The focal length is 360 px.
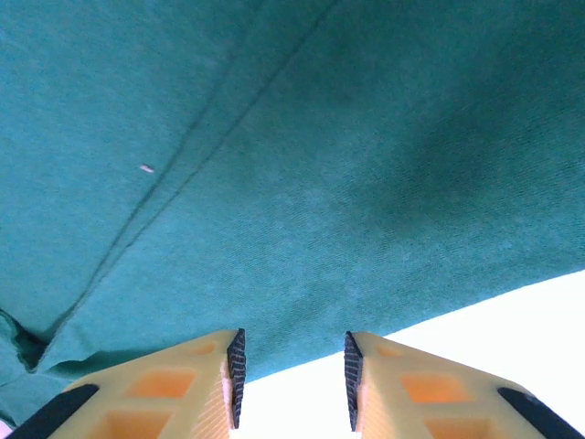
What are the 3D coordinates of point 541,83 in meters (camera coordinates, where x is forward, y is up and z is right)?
(0.073, 0.028, 0.051)

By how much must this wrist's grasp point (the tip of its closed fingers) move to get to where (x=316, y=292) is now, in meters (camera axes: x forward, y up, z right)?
(0.042, 0.006, 0.008)

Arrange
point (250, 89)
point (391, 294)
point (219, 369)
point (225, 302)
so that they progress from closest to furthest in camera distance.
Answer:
point (219, 369) → point (250, 89) → point (391, 294) → point (225, 302)

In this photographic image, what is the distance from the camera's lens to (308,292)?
0.451 feet

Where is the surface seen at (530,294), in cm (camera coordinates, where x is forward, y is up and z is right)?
(10.7, -2.3, 7.2)

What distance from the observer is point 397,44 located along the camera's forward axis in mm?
77

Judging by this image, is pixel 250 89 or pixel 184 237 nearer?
pixel 250 89

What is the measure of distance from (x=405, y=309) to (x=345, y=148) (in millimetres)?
63

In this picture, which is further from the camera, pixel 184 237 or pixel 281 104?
pixel 184 237

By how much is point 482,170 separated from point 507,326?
0.202 feet

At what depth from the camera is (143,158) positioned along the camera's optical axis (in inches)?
4.82

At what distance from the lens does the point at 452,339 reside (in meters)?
0.130

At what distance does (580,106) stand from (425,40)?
3.5 cm

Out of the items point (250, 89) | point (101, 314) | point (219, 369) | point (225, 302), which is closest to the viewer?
point (219, 369)

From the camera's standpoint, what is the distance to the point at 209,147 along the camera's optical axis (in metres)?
0.109

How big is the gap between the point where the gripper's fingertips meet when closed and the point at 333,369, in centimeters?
8.3

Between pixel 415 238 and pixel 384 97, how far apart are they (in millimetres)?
43

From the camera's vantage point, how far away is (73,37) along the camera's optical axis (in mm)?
102

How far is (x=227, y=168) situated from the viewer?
11.2cm

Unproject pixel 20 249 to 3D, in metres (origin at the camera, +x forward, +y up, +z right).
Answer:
(0.190, -0.016, -0.144)

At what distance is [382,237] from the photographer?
0.359 feet

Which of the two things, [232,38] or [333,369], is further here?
[333,369]

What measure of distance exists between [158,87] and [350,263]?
8.1 cm

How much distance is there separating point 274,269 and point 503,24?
99 millimetres

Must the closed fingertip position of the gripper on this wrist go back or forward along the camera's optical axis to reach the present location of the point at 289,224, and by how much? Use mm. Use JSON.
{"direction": "forward", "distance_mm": 25}

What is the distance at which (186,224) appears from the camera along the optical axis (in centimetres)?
13.3

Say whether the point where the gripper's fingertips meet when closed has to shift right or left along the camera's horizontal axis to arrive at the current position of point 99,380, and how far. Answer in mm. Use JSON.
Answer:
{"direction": "left", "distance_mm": 37}
